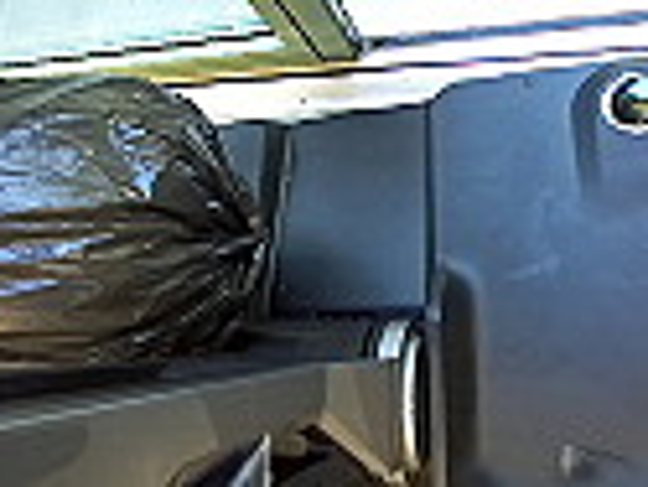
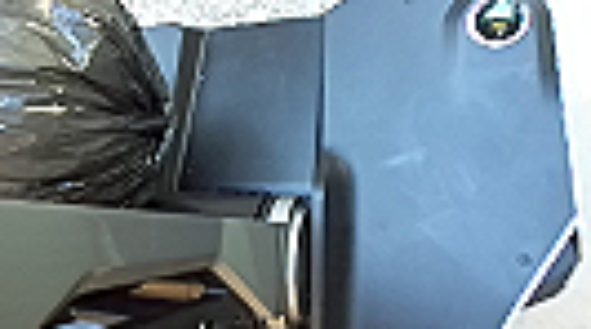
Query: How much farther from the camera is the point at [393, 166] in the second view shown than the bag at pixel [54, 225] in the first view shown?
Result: 13.2 centimetres.
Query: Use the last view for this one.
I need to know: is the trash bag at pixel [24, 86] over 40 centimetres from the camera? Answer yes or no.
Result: No.
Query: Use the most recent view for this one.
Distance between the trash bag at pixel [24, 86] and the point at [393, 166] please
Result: 32.6 centimetres.
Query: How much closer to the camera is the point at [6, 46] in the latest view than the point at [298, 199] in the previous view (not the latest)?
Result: 34.7 centimetres.
